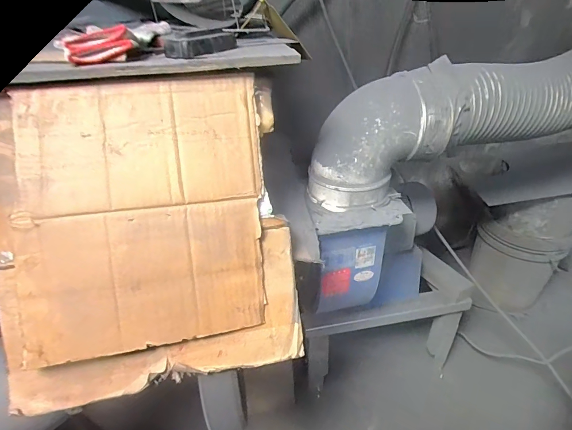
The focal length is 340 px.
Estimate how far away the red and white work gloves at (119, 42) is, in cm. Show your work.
Opposite edges: (54, 42), (170, 32)
True span ≈ 16.8 cm
Span in the image = √((170 − 54)² + (42 − 32)²) = 116 px
Depth = focal length × true span / span in the image = 340 × 16.8 / 116 = 49.2 cm
